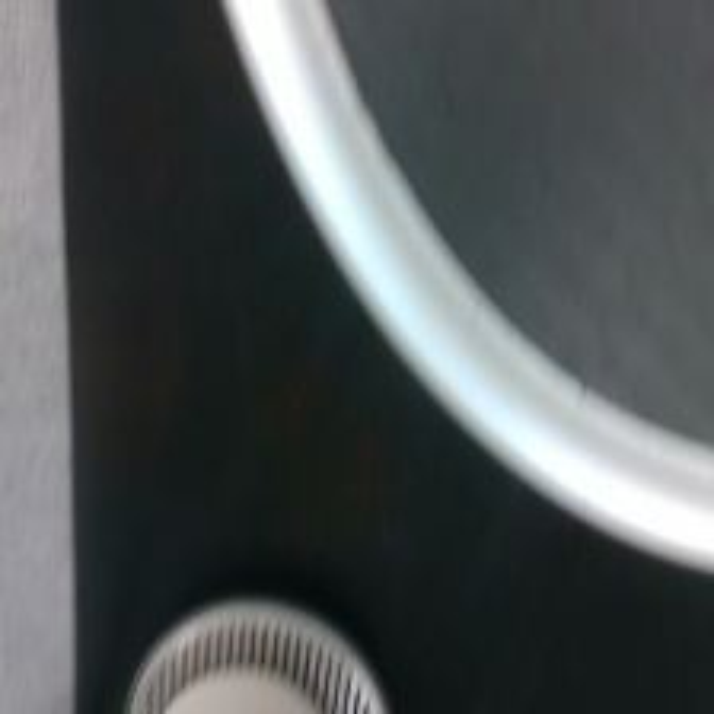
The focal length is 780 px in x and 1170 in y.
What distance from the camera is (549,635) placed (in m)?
0.433

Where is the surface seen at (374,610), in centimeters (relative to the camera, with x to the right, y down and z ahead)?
(0.3, 9.2, 42.8)

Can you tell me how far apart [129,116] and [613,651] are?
313 millimetres

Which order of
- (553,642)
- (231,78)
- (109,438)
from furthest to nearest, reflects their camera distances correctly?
(553,642), (109,438), (231,78)

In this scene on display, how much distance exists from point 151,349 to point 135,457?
43 mm

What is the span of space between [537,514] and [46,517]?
0.836ft

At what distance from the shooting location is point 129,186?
35.4 cm

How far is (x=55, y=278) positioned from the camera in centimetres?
36.8

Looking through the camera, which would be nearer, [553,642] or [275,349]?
[275,349]

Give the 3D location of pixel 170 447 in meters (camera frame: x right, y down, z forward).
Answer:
(-0.100, 0.030, 0.396)

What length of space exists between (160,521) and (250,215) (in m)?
0.125

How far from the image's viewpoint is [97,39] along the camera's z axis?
1.096 ft

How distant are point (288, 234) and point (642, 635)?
0.799 feet

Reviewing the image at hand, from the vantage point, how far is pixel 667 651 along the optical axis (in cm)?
43.5

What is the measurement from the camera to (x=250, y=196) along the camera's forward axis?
13.98 inches

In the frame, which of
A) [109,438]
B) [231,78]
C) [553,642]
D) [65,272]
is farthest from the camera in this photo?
[553,642]

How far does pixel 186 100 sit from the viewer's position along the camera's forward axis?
34.2 centimetres

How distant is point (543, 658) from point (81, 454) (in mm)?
257

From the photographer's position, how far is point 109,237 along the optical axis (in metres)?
0.362

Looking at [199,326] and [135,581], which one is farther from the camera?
[135,581]

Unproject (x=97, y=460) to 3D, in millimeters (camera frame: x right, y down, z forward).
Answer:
(-137, 35, 399)

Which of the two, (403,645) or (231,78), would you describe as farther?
(403,645)

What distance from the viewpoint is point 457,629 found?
17.00 inches
